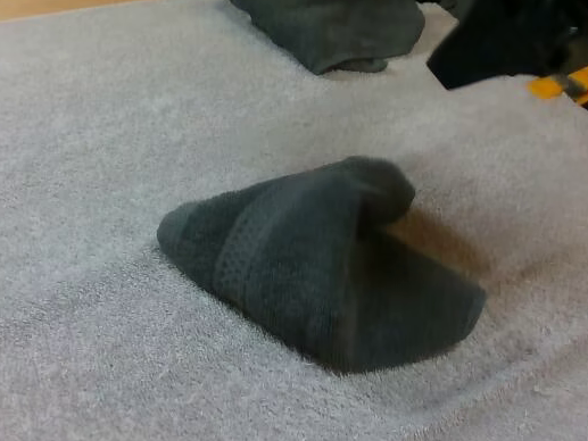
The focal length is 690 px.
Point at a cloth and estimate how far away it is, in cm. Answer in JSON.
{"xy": [330, 28], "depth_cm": 59.5}
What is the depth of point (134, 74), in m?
0.517
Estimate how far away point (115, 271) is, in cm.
40.1
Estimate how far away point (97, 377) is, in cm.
35.9
